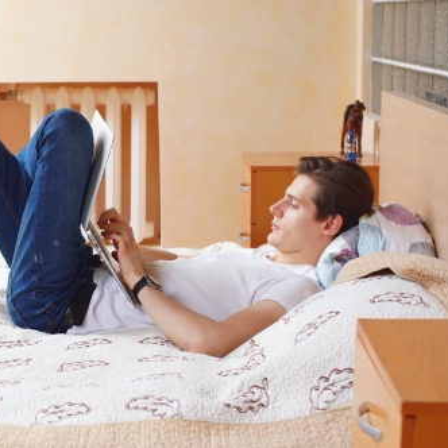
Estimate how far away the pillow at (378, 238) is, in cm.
194.0
